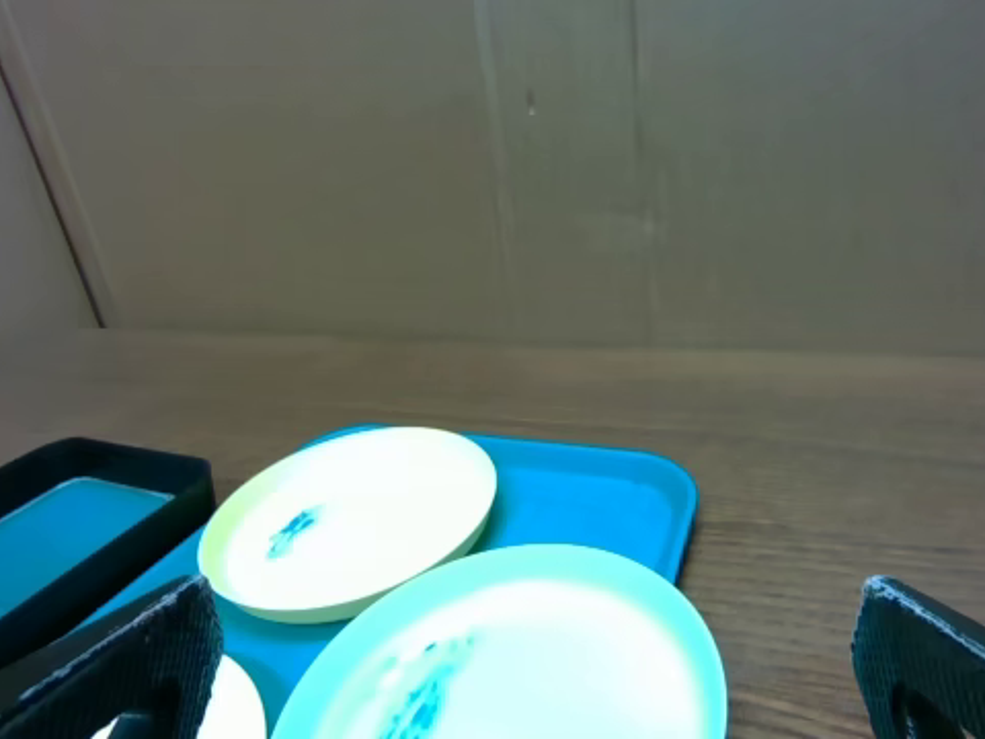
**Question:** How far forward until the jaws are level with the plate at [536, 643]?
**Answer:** That'd be 16.1 centimeters.

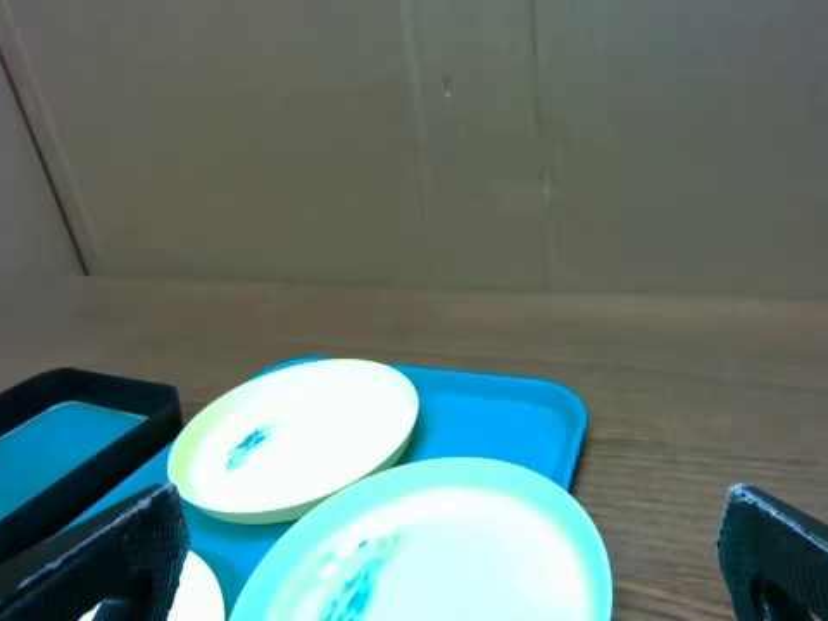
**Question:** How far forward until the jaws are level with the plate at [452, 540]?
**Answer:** That'd be 16.1 centimeters.

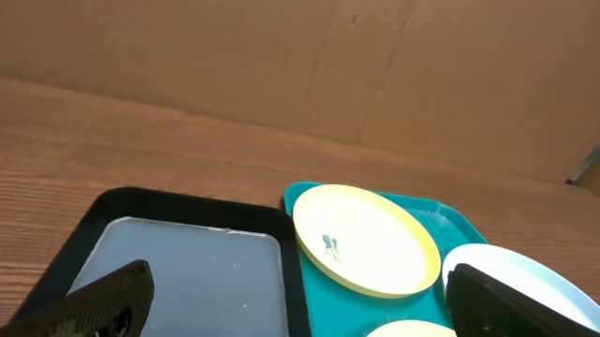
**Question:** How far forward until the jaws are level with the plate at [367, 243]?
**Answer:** That'd be 23.1 centimeters.

